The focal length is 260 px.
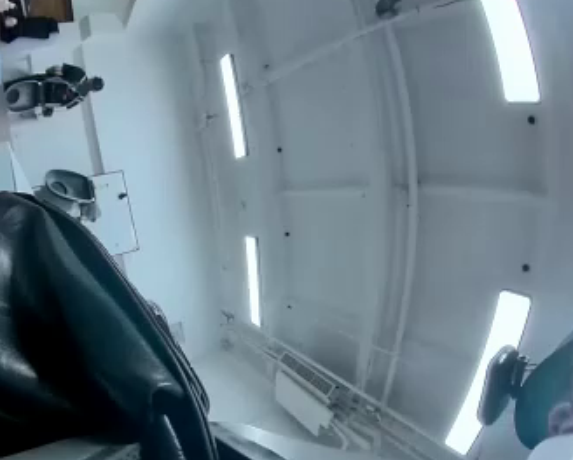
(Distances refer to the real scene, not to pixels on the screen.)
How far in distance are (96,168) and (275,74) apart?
8.906 feet

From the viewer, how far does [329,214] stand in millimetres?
3216

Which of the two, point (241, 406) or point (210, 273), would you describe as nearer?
point (241, 406)

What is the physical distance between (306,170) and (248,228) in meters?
1.265

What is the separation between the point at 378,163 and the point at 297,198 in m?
1.136

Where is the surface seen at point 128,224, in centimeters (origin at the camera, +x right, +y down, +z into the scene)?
(-227.2, -16.8, 345.8)

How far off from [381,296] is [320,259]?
0.891 m

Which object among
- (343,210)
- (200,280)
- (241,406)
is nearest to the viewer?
(343,210)

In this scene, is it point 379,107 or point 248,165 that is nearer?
point 379,107

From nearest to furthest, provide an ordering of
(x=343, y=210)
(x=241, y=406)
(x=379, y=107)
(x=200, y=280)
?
1. (x=379, y=107)
2. (x=343, y=210)
3. (x=241, y=406)
4. (x=200, y=280)

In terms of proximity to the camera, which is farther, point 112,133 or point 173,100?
point 173,100

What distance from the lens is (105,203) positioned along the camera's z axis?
10.511ft

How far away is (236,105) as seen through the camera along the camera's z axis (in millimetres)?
2979

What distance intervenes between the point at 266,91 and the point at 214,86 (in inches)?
38.21

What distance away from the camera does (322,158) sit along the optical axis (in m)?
3.147

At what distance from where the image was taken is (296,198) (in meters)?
3.523

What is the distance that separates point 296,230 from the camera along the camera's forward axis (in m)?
3.630

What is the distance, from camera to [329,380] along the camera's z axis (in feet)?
9.594

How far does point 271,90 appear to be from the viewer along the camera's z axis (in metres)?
3.390

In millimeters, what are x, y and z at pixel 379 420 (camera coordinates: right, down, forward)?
(1170, 1932, 2533)

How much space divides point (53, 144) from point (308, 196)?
11.628 feet

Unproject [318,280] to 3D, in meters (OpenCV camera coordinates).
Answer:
(0.421, 0.624, 3.458)

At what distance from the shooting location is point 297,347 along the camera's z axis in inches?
152.72
